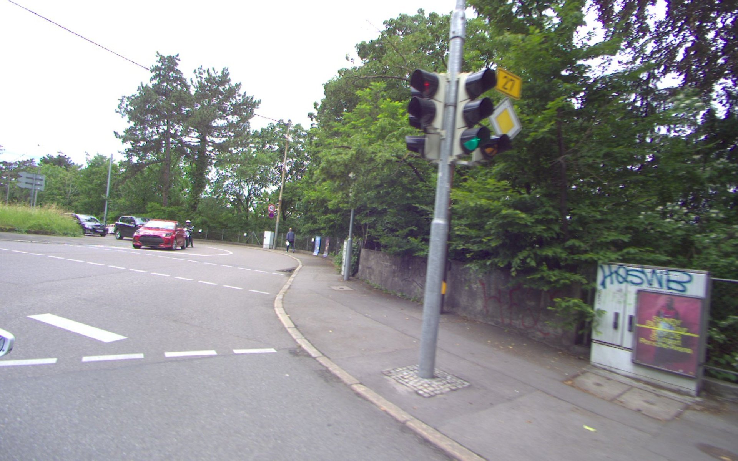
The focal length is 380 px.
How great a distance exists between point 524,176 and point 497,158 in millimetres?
3029

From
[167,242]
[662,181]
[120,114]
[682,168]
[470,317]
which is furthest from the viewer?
[120,114]

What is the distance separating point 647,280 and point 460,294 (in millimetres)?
3366

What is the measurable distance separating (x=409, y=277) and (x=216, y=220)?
31.6 meters

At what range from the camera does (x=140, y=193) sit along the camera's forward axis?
41.0 meters

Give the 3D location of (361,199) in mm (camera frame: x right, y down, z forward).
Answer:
(-249, -1069, 10113)

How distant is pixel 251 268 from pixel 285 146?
24268 millimetres

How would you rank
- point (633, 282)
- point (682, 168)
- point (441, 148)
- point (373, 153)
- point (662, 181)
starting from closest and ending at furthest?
point (441, 148) → point (633, 282) → point (682, 168) → point (662, 181) → point (373, 153)

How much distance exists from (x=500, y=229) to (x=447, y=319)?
227 cm

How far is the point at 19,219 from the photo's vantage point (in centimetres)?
1731

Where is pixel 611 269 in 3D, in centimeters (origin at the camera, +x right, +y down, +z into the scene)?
(322, 37, 507)

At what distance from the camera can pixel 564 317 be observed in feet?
18.1

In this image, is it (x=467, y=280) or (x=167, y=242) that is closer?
(x=467, y=280)

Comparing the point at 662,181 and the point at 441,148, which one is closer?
the point at 441,148

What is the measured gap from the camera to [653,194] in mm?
7068

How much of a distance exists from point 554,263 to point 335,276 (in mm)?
8166

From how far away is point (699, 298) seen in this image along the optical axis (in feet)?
14.2

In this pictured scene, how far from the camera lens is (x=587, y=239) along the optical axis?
224 inches

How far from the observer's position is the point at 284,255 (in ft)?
78.8

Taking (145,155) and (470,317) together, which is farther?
(145,155)

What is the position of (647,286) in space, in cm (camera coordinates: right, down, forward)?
(345, 55, 474)

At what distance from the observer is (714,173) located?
648cm

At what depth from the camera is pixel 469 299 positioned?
7.43 metres
